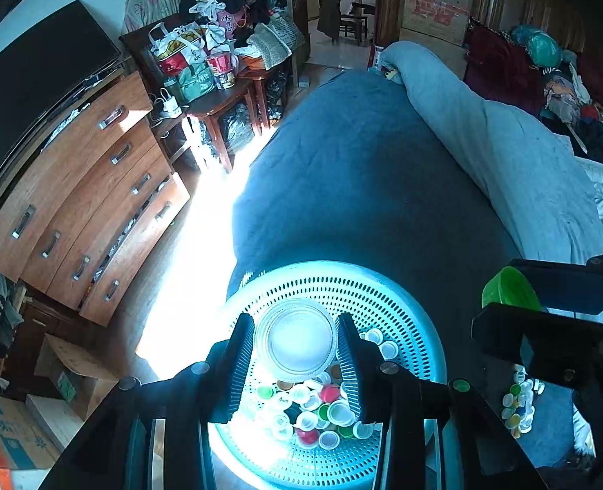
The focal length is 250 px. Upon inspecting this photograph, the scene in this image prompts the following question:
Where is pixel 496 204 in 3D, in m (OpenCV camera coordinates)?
(0.553, -0.123, 0.543)

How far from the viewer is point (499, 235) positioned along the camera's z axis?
0.52 metres

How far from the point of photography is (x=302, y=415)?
29.0 cm

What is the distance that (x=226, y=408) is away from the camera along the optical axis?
66 mm

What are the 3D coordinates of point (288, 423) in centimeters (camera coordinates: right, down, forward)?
(-1.6, 25.0, 28.8)

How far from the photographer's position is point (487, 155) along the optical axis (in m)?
0.58

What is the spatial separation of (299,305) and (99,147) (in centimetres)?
79.6

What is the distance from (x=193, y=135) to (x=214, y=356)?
1.18m

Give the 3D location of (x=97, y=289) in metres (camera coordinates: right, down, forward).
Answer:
(-0.748, 0.153, 0.687)

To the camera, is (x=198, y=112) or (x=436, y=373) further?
(x=198, y=112)

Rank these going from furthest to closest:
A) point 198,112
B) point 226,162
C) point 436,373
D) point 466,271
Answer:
point 226,162
point 198,112
point 466,271
point 436,373

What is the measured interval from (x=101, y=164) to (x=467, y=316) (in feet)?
3.63

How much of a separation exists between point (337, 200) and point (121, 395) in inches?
20.86

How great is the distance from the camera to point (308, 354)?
0.375 feet

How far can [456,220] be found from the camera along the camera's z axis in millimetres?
531

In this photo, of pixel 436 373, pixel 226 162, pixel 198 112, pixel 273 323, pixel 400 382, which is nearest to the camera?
pixel 400 382

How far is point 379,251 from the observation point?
0.48 metres

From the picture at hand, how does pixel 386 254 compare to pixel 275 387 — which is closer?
pixel 275 387

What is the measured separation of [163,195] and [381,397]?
1.08m

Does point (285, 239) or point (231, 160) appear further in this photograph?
point (231, 160)

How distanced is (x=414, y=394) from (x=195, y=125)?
1210 millimetres

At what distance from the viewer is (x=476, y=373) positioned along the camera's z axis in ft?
1.17

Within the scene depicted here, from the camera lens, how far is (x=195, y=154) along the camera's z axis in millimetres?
1089
